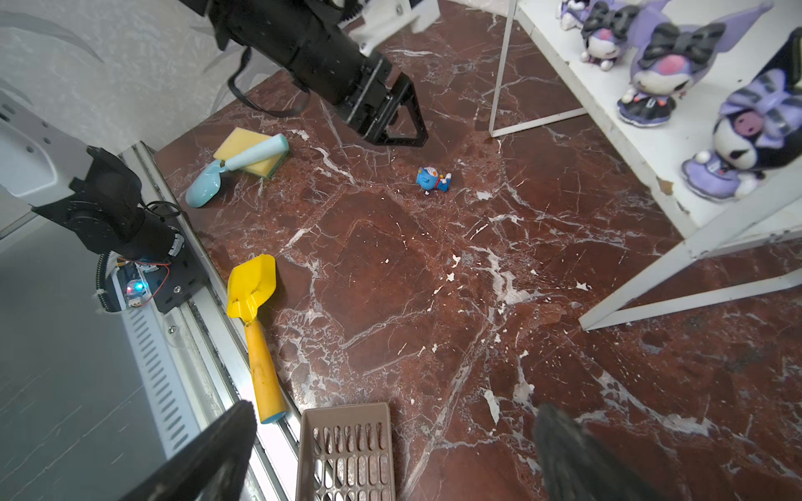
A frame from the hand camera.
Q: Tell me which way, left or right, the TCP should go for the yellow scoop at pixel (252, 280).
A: Left.
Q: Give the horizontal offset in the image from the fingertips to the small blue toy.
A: Right: 0.059 m.
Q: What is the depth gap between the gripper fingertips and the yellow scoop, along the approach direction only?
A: Approx. 0.248 m.
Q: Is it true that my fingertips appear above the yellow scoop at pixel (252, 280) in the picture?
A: No.
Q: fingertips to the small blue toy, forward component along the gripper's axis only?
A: Approx. 0.326 m.
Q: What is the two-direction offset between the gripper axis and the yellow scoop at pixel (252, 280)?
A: Left: 0.173 m and down: 0.106 m.
